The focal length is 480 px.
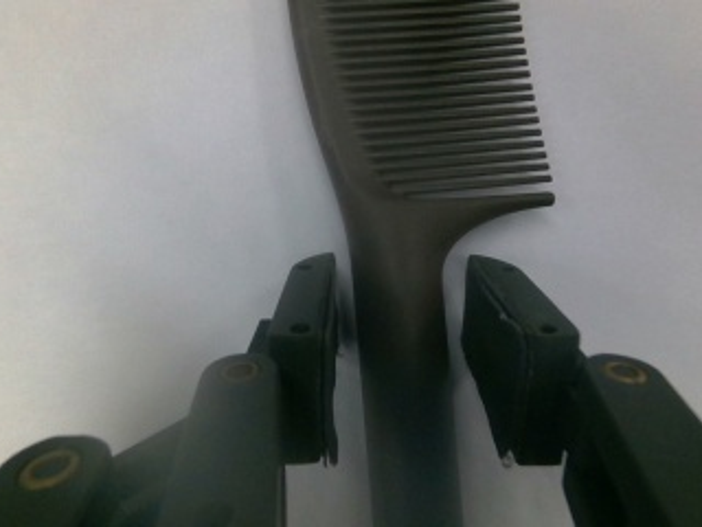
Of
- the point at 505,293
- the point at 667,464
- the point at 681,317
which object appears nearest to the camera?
the point at 667,464

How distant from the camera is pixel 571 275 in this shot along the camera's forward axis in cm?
10.6

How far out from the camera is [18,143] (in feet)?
0.376

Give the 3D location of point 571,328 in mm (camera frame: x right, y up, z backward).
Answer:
(32, -9, -68)

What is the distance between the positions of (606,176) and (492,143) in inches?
1.43

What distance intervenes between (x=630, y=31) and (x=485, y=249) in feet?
0.209

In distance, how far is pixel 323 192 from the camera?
110 millimetres

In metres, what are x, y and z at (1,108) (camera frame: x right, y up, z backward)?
(-0.084, 0.037, -0.115)

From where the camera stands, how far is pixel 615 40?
0.348 feet

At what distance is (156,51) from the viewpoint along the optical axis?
113 millimetres

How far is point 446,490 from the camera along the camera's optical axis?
8.6 cm

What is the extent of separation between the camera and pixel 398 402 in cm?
8.5

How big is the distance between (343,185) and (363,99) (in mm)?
16

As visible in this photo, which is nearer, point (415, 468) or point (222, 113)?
point (415, 468)

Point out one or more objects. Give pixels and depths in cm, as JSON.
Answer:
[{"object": "comb", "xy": [422, 141], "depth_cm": 8.7}]

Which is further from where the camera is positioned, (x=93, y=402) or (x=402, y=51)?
(x=93, y=402)

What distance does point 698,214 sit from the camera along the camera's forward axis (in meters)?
0.105
